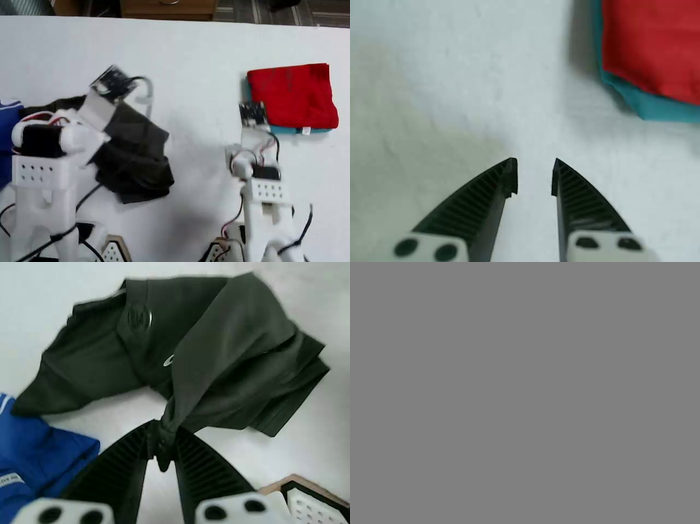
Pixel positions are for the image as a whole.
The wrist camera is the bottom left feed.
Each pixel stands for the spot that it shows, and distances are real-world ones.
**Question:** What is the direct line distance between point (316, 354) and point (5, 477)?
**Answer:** 35.2 centimeters

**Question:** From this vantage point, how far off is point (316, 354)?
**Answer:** 22.6 centimeters

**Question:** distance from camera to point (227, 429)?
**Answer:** 26.2 centimeters

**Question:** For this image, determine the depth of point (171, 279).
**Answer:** 24.8 centimeters

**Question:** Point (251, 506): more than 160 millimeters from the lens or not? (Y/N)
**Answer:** N

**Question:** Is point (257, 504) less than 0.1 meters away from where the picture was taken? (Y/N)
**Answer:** Y

